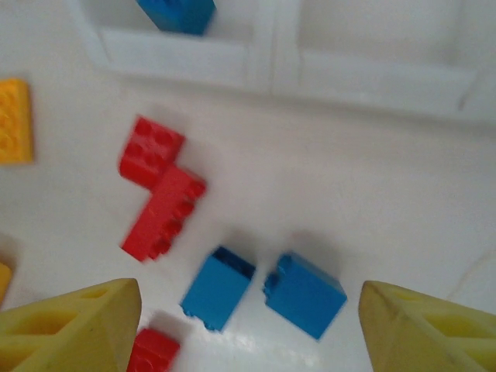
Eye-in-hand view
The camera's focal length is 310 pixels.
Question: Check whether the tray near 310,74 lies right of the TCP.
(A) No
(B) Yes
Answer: (B)

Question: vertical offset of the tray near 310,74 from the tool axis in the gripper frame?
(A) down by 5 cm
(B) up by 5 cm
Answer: (B)

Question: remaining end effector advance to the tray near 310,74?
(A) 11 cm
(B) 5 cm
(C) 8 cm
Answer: (A)

